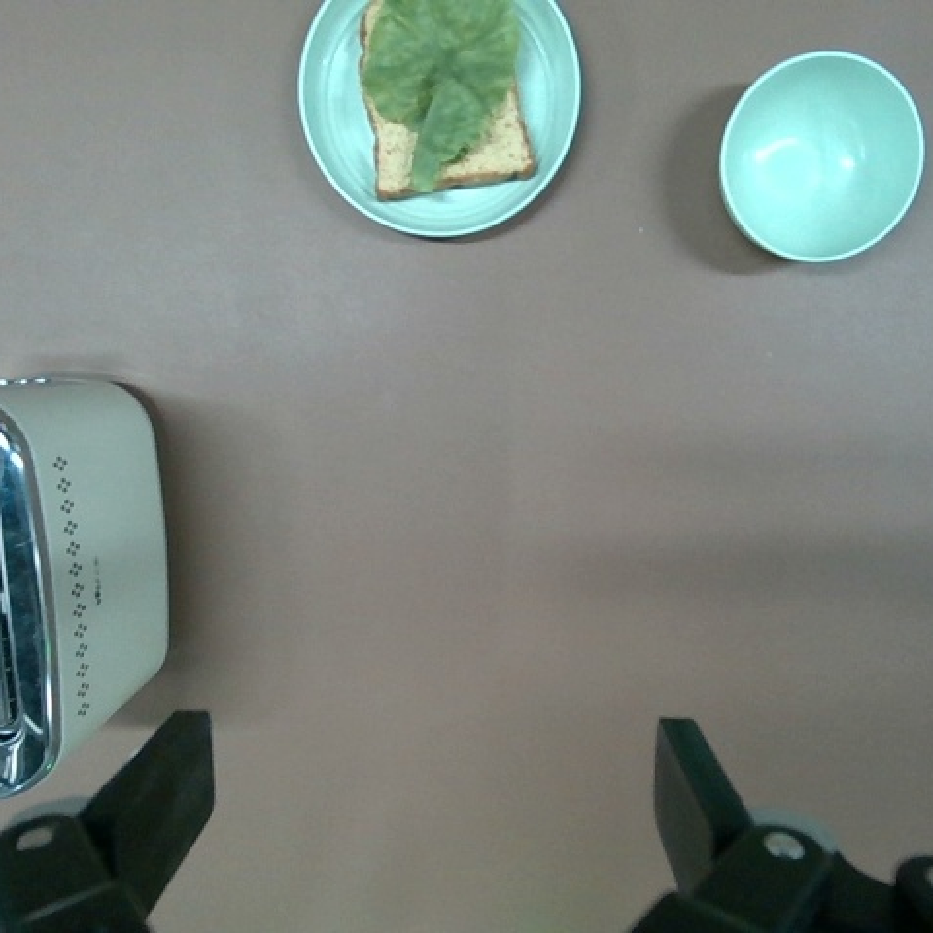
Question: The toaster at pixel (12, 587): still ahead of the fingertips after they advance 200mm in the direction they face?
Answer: yep

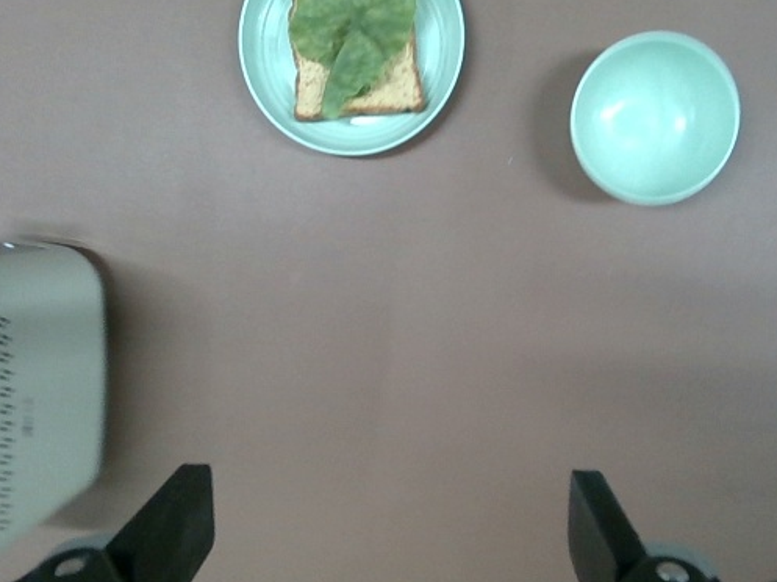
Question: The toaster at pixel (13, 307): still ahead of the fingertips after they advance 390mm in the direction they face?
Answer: nope

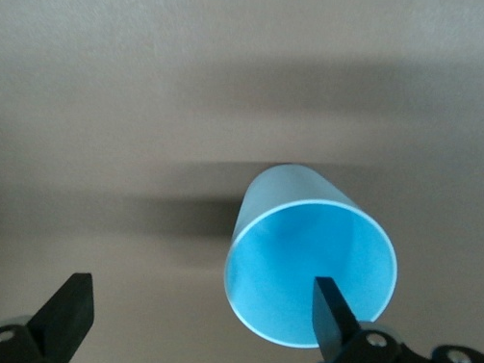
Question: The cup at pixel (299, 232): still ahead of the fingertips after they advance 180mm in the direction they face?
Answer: nope

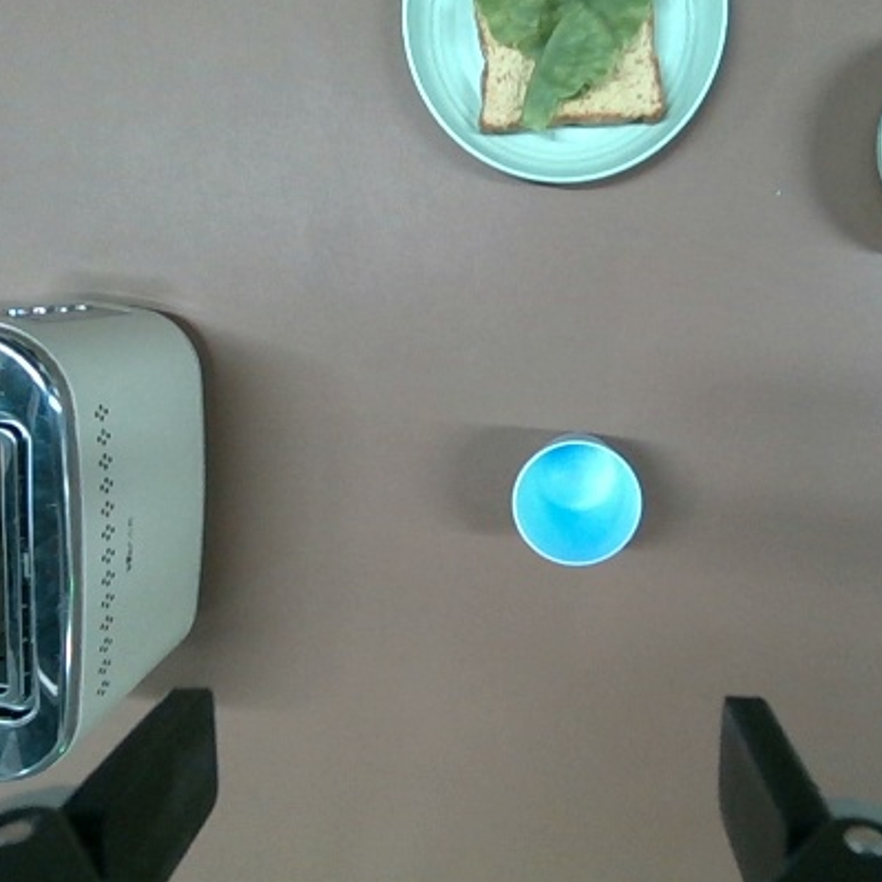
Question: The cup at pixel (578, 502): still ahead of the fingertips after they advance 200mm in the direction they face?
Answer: yep

